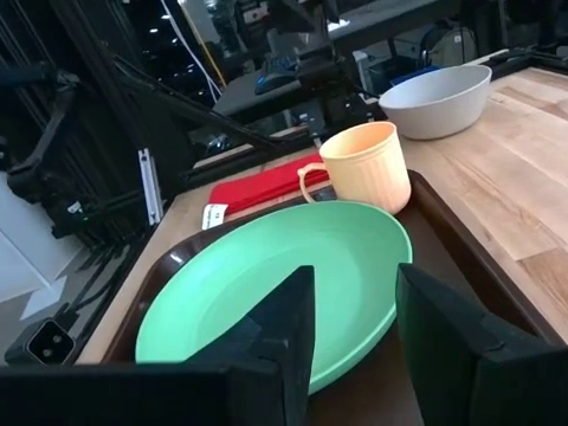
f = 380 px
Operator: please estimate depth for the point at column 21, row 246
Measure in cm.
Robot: Roughly 281.2cm.
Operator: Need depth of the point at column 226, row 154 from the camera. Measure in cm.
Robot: Roughly 89.2cm.
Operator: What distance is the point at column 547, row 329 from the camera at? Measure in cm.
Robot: Roughly 21.7cm.
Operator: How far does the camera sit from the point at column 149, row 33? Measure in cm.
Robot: Roughly 345.6cm.
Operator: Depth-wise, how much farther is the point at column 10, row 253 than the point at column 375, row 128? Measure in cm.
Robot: Roughly 236.5cm.
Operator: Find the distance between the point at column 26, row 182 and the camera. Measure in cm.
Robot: Roughly 79.2cm.
